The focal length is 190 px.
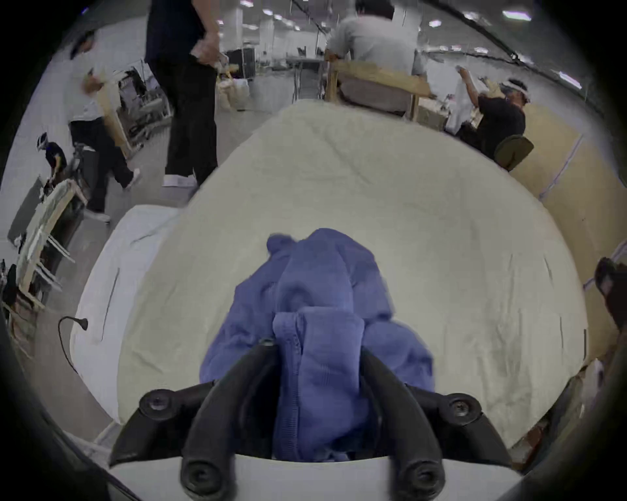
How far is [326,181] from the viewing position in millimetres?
322

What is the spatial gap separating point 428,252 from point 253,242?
26.3 cm

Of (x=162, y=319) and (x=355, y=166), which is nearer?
(x=162, y=319)

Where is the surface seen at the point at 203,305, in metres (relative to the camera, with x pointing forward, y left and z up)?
(0.189, 0.130, -0.064)

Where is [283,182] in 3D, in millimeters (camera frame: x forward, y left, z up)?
(311, 53, 123)

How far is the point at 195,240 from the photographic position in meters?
0.235

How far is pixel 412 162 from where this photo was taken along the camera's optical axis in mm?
408

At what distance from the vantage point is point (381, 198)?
31.1 cm

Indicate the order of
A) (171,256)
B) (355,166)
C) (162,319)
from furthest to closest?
1. (355,166)
2. (171,256)
3. (162,319)

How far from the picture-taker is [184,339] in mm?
164

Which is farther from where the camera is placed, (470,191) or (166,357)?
(470,191)

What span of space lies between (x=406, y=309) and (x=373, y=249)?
0.094 m

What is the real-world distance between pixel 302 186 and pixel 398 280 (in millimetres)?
215

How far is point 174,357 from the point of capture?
5.89 inches

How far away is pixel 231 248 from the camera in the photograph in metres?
0.235

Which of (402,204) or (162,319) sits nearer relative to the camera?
(162,319)

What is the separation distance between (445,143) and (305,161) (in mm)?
696

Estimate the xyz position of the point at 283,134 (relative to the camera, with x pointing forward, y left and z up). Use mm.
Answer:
(423, 80, 308)

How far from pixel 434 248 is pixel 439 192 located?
7.16 inches

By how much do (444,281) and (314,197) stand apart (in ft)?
0.803

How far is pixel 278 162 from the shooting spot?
1.133 feet

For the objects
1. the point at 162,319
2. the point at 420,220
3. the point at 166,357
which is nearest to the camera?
the point at 166,357

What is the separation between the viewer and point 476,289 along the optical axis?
229mm
